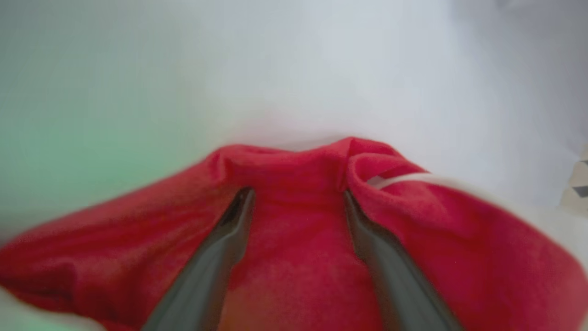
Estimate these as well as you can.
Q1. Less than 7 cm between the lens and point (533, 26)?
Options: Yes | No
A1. No

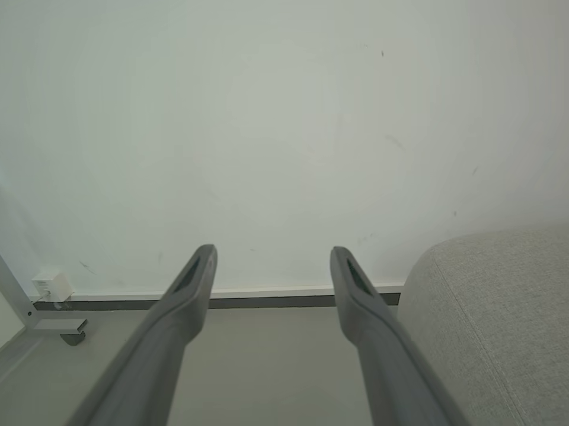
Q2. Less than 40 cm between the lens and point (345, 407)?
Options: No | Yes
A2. No

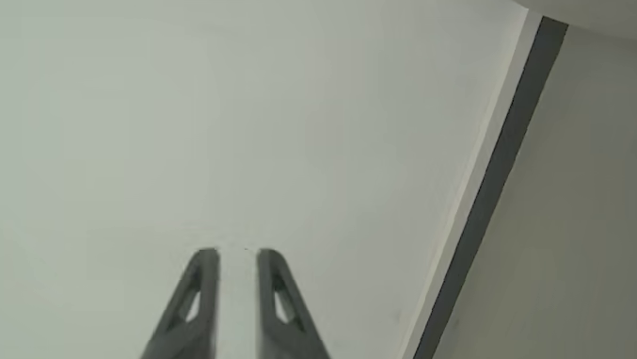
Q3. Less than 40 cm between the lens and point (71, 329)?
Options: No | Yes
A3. No

